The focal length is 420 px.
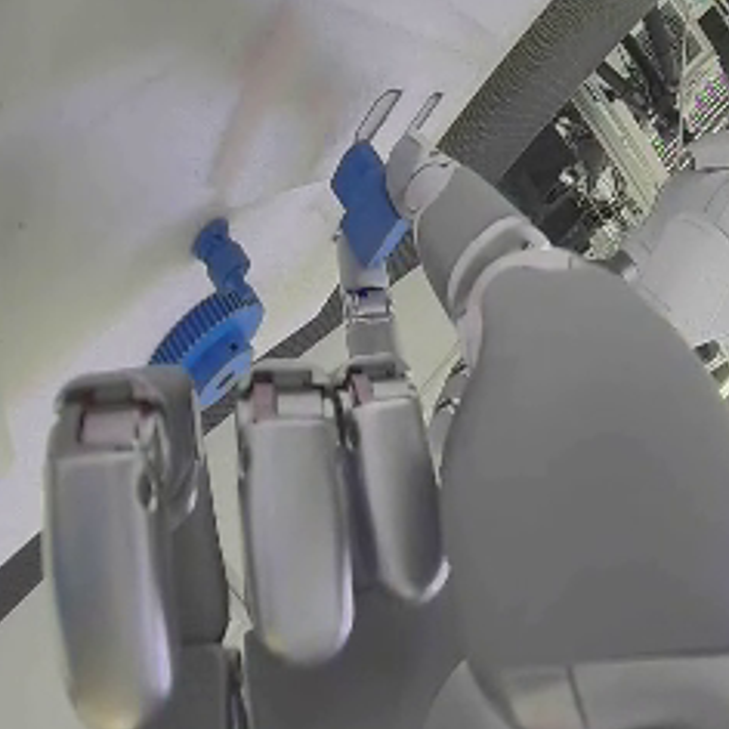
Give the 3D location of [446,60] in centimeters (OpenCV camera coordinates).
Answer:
(3.0, -10.1, 15.2)

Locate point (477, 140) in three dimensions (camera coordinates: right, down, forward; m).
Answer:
(0.095, -0.159, 0.336)

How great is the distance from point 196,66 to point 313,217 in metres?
0.119

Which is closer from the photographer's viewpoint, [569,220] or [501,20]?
[501,20]

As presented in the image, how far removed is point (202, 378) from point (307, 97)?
10.9cm

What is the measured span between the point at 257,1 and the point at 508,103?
295mm

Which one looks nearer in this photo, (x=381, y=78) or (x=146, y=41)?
(x=146, y=41)

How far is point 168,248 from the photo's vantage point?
0.405ft

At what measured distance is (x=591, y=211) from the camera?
1.597 meters

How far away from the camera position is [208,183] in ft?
0.379

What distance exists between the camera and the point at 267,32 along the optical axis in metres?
0.085

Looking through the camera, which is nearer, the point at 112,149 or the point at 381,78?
the point at 112,149

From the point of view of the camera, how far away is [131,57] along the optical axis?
2.56 inches

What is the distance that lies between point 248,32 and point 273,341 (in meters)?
0.243

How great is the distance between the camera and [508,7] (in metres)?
0.148

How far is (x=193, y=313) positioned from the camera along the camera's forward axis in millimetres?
168

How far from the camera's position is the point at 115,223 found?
0.096 m

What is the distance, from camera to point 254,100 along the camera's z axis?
0.332 ft

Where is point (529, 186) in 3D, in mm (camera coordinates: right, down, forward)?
(712, -630, 1664)

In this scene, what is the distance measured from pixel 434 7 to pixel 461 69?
6.2cm

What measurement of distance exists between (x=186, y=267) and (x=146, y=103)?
6.8cm

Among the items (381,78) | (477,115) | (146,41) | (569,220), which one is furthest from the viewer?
(569,220)

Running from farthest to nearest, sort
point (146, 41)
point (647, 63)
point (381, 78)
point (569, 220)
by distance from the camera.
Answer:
point (569, 220) > point (647, 63) > point (381, 78) > point (146, 41)
